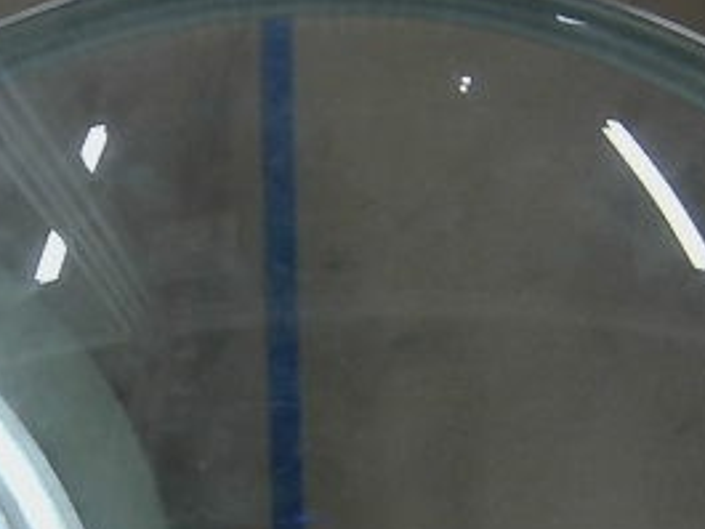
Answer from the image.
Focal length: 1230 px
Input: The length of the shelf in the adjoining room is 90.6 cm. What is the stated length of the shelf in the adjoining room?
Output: The stated length of the shelf is 90.6 cm.
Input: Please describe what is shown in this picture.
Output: The picture shows a close view of a clear, curved, glass-like object with bright reflections, and a blue strip running along a dark grey surface seen through it.
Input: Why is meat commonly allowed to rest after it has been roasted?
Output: Resting allows the meat to retain more of its juices when it is carved.
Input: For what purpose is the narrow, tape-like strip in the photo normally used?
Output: Marking or masking surfaces
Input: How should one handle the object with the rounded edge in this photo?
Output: It should be held securely and set down gently, as it may break if dropped.
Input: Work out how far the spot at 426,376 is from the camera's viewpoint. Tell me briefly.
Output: I'd say 365 millimeters.
